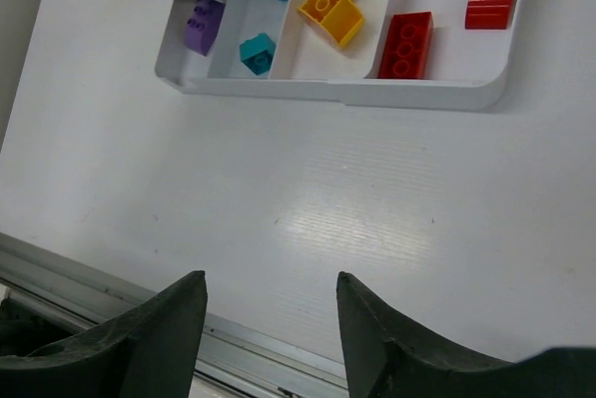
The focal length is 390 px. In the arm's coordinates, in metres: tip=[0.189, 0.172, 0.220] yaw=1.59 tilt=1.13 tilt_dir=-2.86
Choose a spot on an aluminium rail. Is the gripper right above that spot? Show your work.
Aluminium rail: at (256, 359)
Where the gripper would land: (399, 294)
Gap right in the picture ~ -0.144 m
Gap up in the picture ~ -0.061 m
Picture right, in the arm's axes = (cos(yaw), sin(yaw)) = (cos(1.59), sin(1.59)) = (-0.019, 1.000)
Picture up, in the arm's axes = (-sin(yaw), cos(yaw)) = (-1.000, -0.019)
Move = gap right * picture right + gap up * picture up = -0.144 * (-0.019, 1.000) + (-0.061) * (-1.000, -0.019) = (0.064, -0.143) m
New position = tip + move = (0.189, 0.172) + (0.064, -0.143) = (0.253, 0.029) m
Distance to move = sqrt(0.064**2 + (-0.143)**2) = 0.157 m
Lined up (within 0.02 m)? 0.157 >= 0.02, so no
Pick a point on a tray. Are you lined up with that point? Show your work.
Tray: at (357, 92)
Where the gripper would land: (399, 294)
Gap right in the picture ~ -0.019 m
Gap up in the picture ~ 0.171 m
Picture right, in the arm's axes = (cos(yaw), sin(yaw)) = (cos(1.59), sin(1.59)) = (-0.019, 1.000)
Picture up, in the arm's axes = (-sin(yaw), cos(yaw)) = (-1.000, -0.019)
Move = gap right * picture right + gap up * picture up = -0.019 * (-0.019, 1.000) + 0.171 * (-1.000, -0.019) = (-0.171, -0.022) m
New position = tip + move = (0.189, 0.172) + (-0.171, -0.022) = (0.018, 0.150) m
Distance to move = sqrt((-0.171)**2 + (-0.022)**2) = 0.172 m
Lined up (within 0.02 m)? 0.172 >= 0.02, so no
